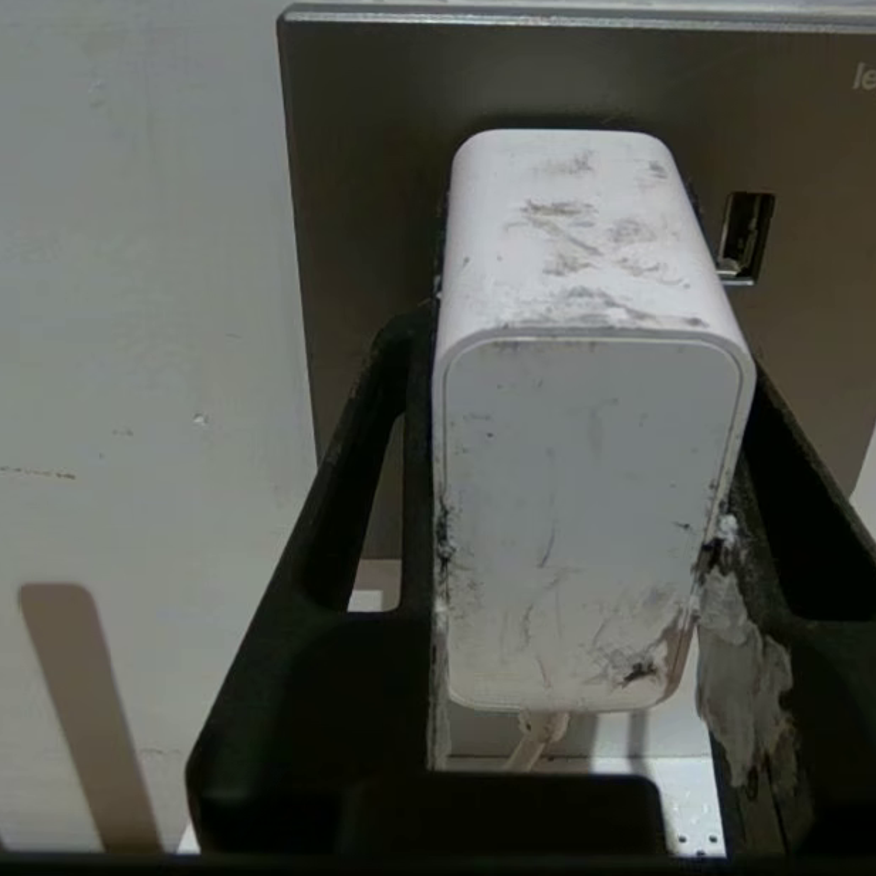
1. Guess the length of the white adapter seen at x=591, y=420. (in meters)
0.073
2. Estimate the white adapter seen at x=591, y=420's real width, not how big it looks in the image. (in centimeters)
3.1
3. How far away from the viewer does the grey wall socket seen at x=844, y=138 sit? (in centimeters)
12.0
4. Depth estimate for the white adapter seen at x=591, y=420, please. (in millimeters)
90
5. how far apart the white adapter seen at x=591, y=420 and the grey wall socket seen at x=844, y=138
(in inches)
2.3
